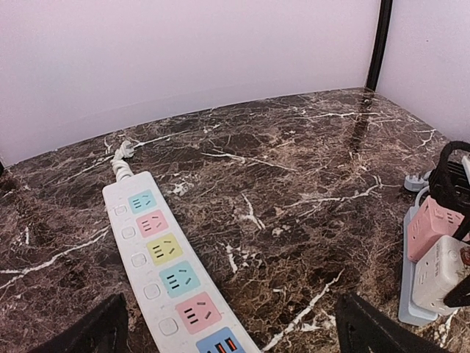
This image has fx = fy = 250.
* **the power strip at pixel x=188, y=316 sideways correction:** left: 0.040 meters
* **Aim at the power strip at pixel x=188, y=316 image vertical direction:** down
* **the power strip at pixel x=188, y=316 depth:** 0.207 meters
